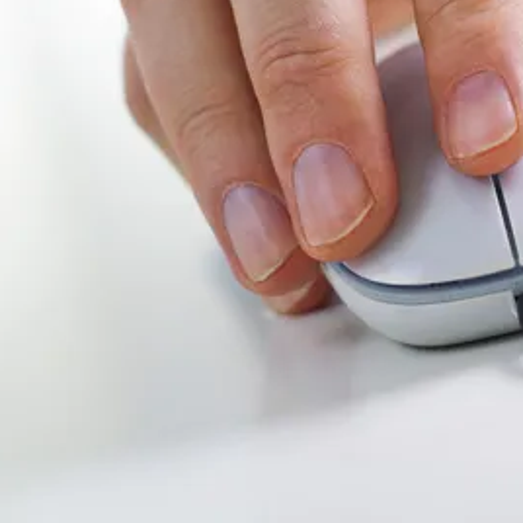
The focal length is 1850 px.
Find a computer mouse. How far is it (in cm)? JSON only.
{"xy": [520, 209], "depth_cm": 32.6}
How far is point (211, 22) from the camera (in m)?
0.38
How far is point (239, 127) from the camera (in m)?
0.36
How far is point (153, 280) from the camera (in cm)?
37.9
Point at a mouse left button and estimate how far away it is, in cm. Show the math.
Location: (430, 200)
Endpoints: (402, 49), (445, 285)
Apparent size = √((445 − 402)² + (285 − 49)²) = 240 px
Actual size ≈ 4.3 cm
Distance from the camera = focal length × actual size ÷ apparent size = 1850 × 4.3 ÷ 240 = 33.1 cm
